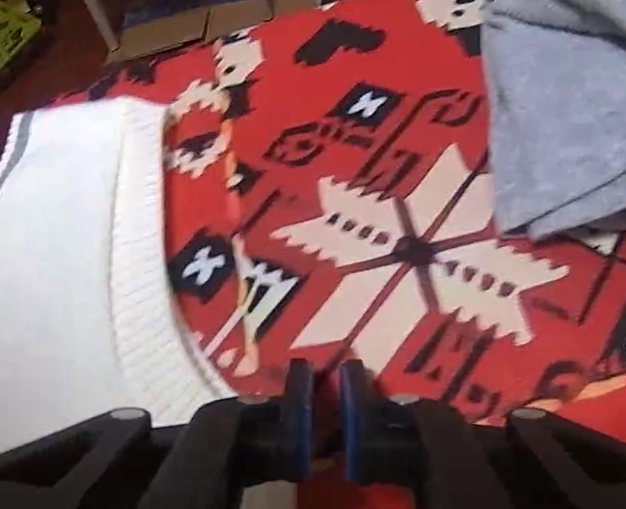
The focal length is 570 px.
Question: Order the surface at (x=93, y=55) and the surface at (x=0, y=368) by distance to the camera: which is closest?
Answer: The surface at (x=0, y=368) is the nearer one.

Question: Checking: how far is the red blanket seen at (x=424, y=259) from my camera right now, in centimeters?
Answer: 19.3 cm from the camera.

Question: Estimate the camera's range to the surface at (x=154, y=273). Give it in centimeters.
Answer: About 20.0 cm.

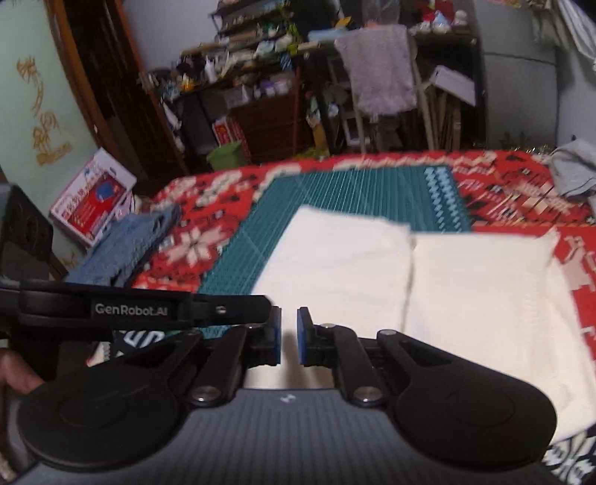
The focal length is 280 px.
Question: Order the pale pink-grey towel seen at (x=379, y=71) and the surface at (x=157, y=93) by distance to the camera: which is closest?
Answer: The pale pink-grey towel seen at (x=379, y=71) is the nearer one.

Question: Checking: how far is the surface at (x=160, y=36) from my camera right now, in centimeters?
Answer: 170.2 cm from the camera.

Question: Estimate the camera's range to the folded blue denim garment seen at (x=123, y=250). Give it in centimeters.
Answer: About 39.6 cm.

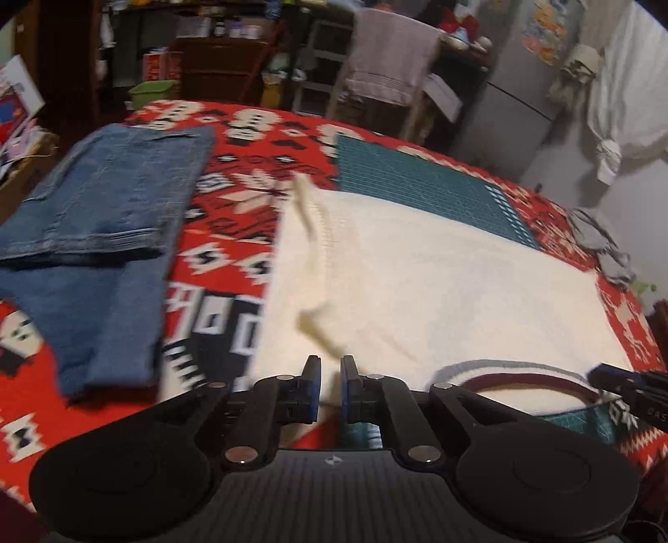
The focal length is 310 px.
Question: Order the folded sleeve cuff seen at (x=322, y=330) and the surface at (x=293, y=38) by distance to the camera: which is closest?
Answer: The folded sleeve cuff seen at (x=322, y=330) is the nearer one.

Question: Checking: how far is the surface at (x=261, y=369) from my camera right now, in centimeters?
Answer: 17.1 cm from the camera.

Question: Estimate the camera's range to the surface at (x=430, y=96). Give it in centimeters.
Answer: About 131.8 cm.

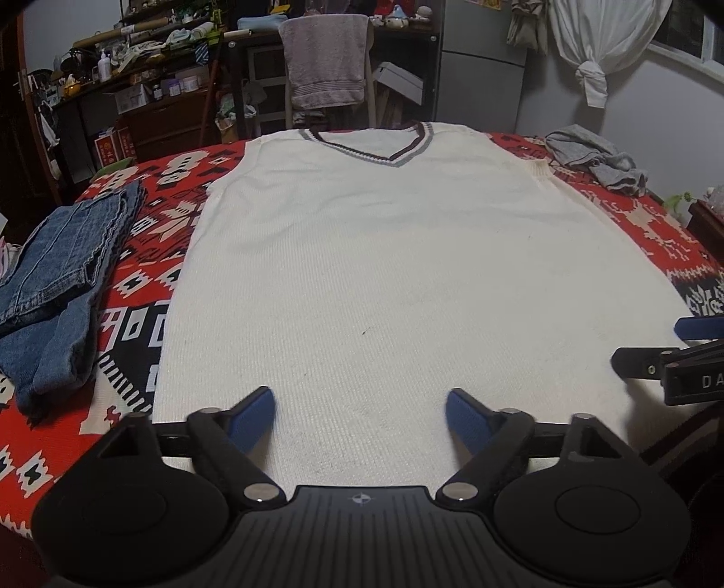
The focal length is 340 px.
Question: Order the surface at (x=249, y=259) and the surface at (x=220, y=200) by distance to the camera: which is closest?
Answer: The surface at (x=249, y=259) is the nearer one.

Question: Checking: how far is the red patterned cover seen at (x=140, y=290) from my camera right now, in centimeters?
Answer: 22.8 cm from the camera.

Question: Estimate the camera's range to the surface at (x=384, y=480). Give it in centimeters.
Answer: About 13.5 cm.

